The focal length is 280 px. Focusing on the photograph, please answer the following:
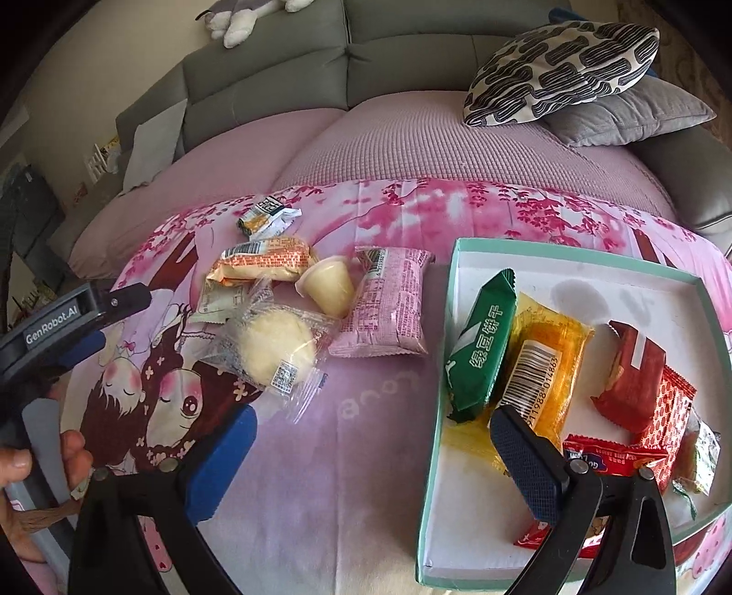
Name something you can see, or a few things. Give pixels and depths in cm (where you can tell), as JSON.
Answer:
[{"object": "teal-rimmed tray", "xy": [571, 256], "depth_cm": 18.4}, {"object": "yellow pack", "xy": [544, 361], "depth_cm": 12.5}, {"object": "green biscuit pack", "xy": [481, 347], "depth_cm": 14.0}, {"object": "clear-wrapped bun", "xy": [279, 343]}]

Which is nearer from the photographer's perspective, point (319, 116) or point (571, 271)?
point (571, 271)

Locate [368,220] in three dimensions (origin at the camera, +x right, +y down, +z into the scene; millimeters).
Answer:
(-3, -106, 276)

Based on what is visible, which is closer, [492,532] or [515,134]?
[492,532]

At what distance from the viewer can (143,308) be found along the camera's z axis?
0.469 ft

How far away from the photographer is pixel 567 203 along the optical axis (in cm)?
24.0

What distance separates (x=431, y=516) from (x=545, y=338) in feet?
0.390

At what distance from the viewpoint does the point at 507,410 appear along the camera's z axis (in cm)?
9.3

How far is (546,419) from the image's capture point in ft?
0.375

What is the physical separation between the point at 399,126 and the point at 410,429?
0.476 metres

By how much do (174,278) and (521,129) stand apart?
55.8 cm

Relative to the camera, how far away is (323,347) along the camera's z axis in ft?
0.625

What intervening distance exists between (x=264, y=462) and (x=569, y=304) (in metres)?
0.259

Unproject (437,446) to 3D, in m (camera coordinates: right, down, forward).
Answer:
(0.035, 0.065, 0.137)

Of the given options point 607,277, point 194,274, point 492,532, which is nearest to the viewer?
point 492,532

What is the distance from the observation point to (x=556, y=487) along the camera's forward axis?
0.055 metres

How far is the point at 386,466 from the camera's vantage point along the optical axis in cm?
15.6

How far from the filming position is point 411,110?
44.5 cm
